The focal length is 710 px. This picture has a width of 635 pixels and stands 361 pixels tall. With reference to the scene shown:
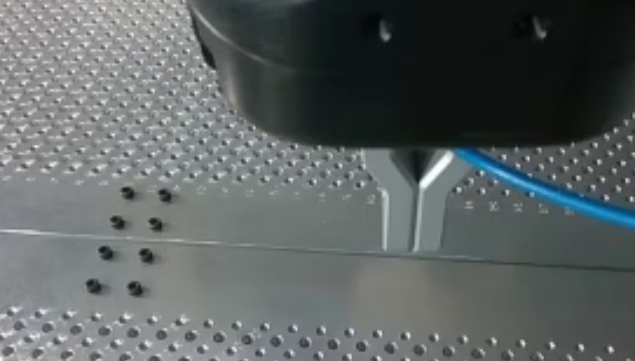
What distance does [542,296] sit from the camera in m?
0.508

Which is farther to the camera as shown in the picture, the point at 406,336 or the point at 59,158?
the point at 59,158

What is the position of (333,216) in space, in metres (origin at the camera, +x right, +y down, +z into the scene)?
(0.013, 0.029, 0.565)

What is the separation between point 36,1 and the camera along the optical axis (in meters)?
0.769

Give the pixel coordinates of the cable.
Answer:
(603,212)

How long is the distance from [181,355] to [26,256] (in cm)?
15.2

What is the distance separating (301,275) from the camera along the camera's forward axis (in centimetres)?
52.8

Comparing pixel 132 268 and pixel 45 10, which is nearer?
pixel 132 268

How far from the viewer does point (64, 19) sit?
0.747 m

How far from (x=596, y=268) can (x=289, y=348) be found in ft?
0.778

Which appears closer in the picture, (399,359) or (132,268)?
(399,359)

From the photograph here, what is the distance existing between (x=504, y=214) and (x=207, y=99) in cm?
28.8

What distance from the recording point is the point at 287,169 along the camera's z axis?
0.600 m

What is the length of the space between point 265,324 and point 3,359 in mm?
176

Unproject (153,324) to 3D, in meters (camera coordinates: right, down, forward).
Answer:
(-0.115, 0.102, 0.505)

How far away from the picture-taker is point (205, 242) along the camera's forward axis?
0.551 meters

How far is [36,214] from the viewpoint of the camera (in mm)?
575

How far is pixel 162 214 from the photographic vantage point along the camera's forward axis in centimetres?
57.1
